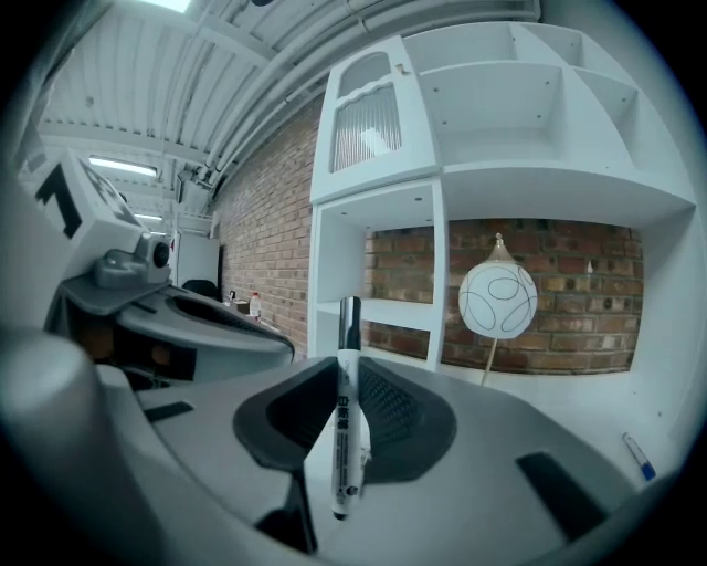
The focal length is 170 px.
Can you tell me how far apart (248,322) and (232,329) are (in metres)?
0.022

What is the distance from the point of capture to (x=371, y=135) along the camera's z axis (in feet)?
0.980

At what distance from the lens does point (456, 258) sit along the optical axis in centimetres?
47.5

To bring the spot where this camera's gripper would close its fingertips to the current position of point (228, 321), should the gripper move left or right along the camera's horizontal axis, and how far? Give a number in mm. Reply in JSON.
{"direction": "left", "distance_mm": 84}

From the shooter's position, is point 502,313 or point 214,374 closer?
point 214,374

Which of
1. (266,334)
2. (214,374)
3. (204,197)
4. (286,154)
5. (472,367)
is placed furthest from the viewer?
(204,197)

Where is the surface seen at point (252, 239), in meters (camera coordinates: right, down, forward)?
(-0.861, -0.324, 1.292)

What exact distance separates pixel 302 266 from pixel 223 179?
285.9cm

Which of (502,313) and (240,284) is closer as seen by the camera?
(502,313)

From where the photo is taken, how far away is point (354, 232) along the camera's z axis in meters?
0.509

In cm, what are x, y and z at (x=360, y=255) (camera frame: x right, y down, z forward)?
(2.7, -7.0, 54.5)

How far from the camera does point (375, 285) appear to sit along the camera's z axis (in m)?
0.637

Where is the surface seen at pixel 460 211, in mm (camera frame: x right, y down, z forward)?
(274, -166, 364)

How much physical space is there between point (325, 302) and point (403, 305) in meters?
0.210

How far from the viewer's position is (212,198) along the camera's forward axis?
2.527 m

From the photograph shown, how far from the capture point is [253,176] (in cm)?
141.3

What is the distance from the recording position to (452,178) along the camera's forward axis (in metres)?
0.239

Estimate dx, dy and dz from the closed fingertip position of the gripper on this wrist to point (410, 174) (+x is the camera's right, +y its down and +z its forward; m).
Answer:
(0.108, -0.232, 0.147)

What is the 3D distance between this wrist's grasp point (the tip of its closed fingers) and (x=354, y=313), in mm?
32

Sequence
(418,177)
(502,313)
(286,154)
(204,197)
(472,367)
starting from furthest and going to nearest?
(204,197) > (286,154) > (472,367) > (418,177) > (502,313)

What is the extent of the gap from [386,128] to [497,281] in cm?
35.8

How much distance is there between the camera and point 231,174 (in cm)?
198.7

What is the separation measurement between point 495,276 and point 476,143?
0.493 metres

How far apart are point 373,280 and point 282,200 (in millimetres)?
880

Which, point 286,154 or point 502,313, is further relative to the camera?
point 286,154

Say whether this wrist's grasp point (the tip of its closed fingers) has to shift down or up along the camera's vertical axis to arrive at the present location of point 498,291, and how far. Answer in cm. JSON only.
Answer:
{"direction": "up", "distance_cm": 3.3}

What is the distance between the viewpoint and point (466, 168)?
0.209 meters
